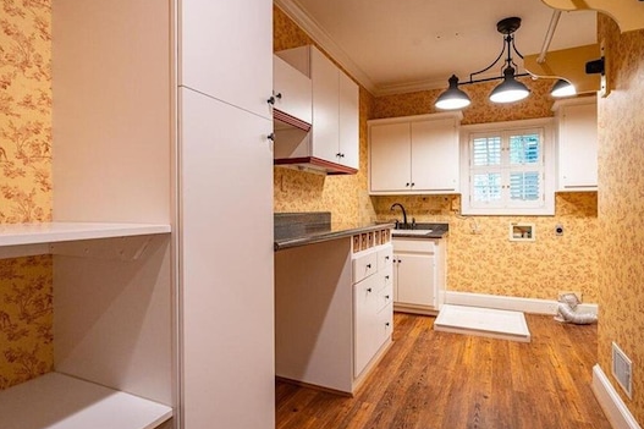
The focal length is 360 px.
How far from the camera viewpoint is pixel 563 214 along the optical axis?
11.9 feet

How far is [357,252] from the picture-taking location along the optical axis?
7.44 feet

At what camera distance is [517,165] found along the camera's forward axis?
3.84 metres

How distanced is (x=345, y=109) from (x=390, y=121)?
4.68ft

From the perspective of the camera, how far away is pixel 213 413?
3.45 feet

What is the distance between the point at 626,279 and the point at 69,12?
7.98 ft

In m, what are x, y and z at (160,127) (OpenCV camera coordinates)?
(-0.41, -0.22, 0.95)

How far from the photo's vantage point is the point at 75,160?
1.06m

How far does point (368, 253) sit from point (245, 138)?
145 centimetres

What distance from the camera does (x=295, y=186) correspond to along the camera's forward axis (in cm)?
275

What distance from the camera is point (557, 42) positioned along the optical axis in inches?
122

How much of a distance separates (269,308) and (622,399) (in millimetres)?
1787

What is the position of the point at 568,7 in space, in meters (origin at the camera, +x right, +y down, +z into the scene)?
(0.97, -0.81, 1.35)

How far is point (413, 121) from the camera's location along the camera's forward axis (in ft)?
12.9

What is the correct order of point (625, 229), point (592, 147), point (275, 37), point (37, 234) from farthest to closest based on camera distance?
point (592, 147), point (275, 37), point (625, 229), point (37, 234)

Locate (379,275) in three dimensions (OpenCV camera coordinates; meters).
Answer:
(0.42, 0.44, 2.63)

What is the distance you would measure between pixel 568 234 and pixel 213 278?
3826 mm

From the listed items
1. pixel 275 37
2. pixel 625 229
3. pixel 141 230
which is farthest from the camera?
pixel 275 37

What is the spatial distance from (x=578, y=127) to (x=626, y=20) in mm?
2420

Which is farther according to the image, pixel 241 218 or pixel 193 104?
pixel 241 218

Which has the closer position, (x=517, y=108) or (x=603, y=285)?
(x=603, y=285)

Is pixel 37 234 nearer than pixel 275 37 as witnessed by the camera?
Yes

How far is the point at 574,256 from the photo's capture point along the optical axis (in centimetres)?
360
